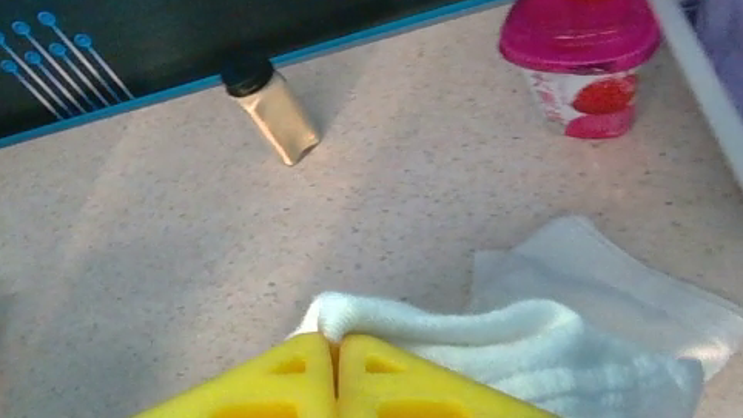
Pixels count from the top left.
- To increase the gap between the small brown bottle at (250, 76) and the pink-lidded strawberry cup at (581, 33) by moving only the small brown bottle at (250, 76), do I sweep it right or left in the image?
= left
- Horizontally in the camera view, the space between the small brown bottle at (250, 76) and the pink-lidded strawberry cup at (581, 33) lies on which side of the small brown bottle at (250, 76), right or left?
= right
